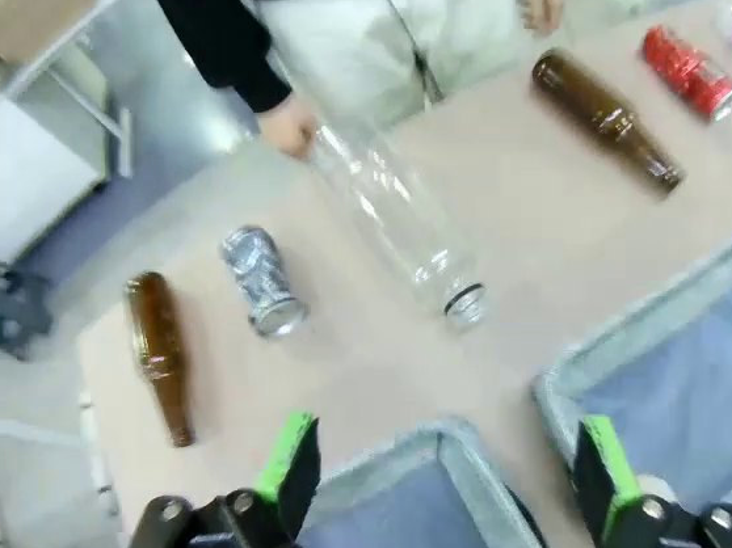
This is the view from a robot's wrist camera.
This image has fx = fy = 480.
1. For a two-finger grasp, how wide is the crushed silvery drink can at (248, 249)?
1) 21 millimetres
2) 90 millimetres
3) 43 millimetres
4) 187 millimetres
3
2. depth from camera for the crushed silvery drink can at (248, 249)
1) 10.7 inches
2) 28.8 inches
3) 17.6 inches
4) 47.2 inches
3
